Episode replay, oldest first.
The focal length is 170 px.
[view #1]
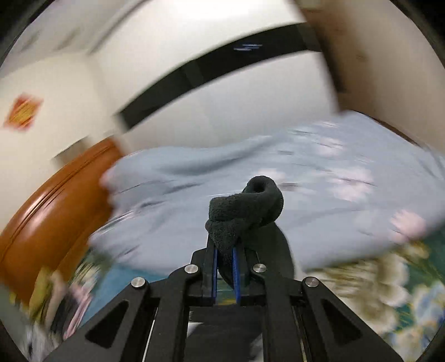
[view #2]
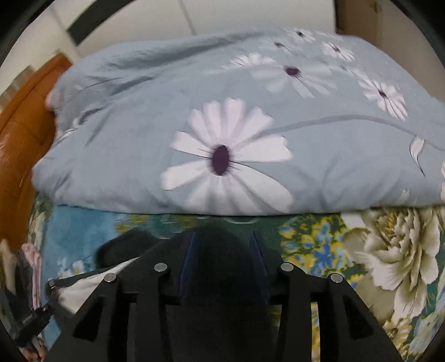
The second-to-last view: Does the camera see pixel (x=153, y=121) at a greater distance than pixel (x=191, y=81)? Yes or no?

Yes

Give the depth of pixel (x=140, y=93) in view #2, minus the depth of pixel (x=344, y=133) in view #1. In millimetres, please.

-263mm

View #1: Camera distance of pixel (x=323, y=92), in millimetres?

Around 1077mm

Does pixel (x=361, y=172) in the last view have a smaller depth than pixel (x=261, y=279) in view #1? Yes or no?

No

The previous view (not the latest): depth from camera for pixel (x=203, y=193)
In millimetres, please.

Around 818mm

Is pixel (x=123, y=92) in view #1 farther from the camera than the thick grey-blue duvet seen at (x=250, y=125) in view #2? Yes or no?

Yes

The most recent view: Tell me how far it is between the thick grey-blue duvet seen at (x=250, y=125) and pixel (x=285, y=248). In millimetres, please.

Around 178mm

